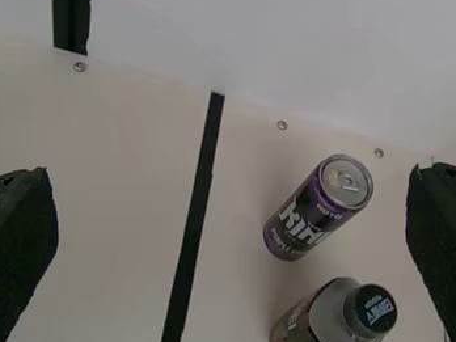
**Question:** If the can at (309,215) had to be moved to sit on the centre marker, should it go left or right?
**Answer:** left

**Question:** If the photo were mistakenly rotated 180 degrees and then flipped top-to-bottom, which side of centre would the capped bottle at (324,332) be on, right or left?
**Answer:** left

**Question:** If pixel rows were numbered from the bottom of the photo upward, which of the capped bottle at (324,332) or the can at (309,215) would sit on a higher-numbered row?
**Answer:** the can

